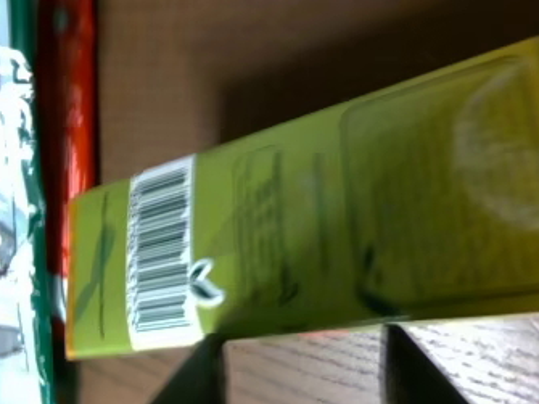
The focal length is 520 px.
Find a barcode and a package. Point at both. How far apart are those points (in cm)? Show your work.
Barcode: pixel (160, 303), depth: about 11.8 cm
Package: pixel (517, 185), depth: about 8.5 cm
Gap across the image: about 7.2 cm
Depth gap = 11.8 - 8.5 = 3.3 cm
Straight-line distance = sqrt(gap across the image^2 + depth gap^2) = sqrt(7.2^2 + 3.3^2) = 7.9 cm
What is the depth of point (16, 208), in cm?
17.3
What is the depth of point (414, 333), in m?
0.145
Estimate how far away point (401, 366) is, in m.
0.077
